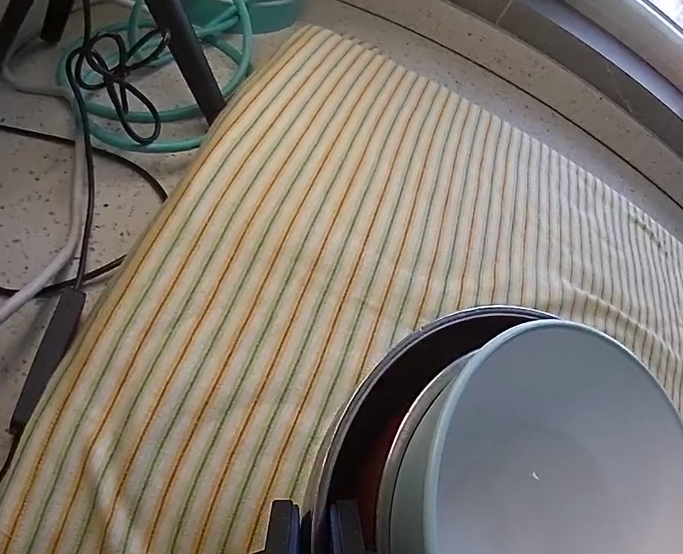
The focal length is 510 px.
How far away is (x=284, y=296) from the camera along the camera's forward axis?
224 mm

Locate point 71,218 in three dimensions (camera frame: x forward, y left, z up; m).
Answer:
(0.240, 0.140, 0.037)

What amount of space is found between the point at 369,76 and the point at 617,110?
300 mm

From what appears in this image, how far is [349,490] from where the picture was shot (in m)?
0.115

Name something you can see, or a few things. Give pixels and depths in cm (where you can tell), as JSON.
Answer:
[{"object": "striped cloth", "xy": [325, 232], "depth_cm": 24.8}, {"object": "tripod", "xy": [160, 1], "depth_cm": 23.1}, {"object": "steel bowl", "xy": [362, 405]}]

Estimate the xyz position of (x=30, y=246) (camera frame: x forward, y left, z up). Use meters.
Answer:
(0.229, 0.160, 0.023)

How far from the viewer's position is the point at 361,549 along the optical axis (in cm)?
8.9

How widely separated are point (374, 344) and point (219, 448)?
84 mm

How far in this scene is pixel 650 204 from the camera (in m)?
0.480

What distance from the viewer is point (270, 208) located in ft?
0.803

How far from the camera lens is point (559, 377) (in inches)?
5.28

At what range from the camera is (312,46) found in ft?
1.086

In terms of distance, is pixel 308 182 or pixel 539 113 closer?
pixel 308 182

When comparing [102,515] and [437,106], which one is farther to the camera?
[437,106]

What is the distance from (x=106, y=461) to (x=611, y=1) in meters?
0.658

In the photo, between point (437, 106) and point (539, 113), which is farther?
point (539, 113)

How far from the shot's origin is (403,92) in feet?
1.126

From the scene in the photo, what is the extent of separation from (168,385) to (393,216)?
0.477ft
